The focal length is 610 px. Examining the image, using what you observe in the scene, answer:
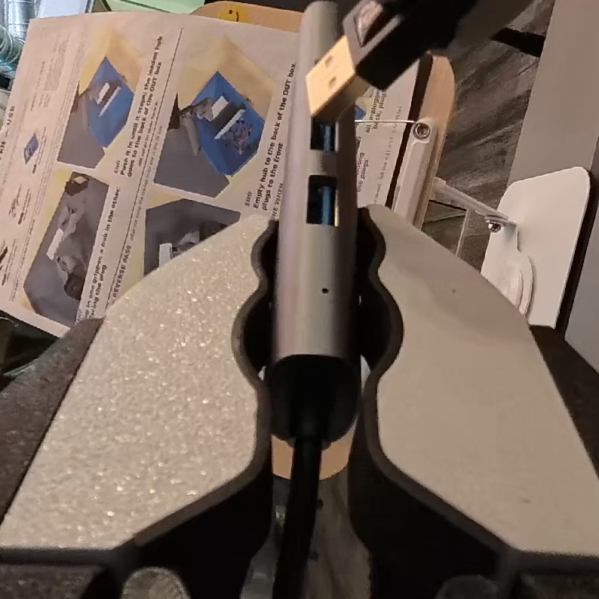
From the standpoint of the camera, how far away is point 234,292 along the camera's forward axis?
0.10 m

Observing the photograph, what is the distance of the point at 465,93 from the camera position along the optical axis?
133.34 inches

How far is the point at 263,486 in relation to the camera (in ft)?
0.25

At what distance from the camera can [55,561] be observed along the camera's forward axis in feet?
0.21

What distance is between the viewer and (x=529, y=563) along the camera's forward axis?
64 mm

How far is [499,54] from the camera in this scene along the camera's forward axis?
115.96 inches
